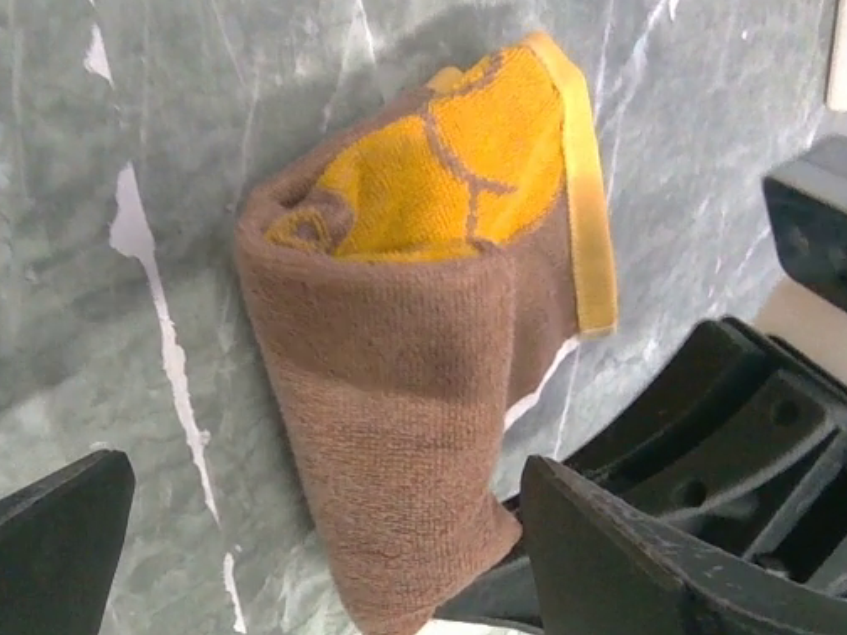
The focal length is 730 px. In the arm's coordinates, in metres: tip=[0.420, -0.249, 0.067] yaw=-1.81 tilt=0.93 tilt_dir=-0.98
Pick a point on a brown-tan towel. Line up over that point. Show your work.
Brown-tan towel: at (426, 241)
Where the gripper would land: (179, 402)
Error right in the picture ≈ 0.060 m
Error up in the picture ≈ 0.041 m
Picture right, in the arm's axes = (cos(yaw), sin(yaw)) = (cos(-1.81), sin(-1.81)) = (-0.237, -0.972)
Picture up, in the arm's axes = (-sin(yaw), cos(yaw)) = (0.972, -0.237)
Move = error right × picture right + error up × picture up = 0.060 × (-0.237, -0.972) + 0.041 × (0.972, -0.237) = (0.026, -0.068) m
Goal = tip + move = (0.420, -0.249) + (0.026, -0.068) = (0.446, -0.317) m
Length of the move = √(0.026² + (-0.068)²) = 0.073 m
Lined up before moving (within 0.02 m)? 0.073 ≥ 0.02, so no
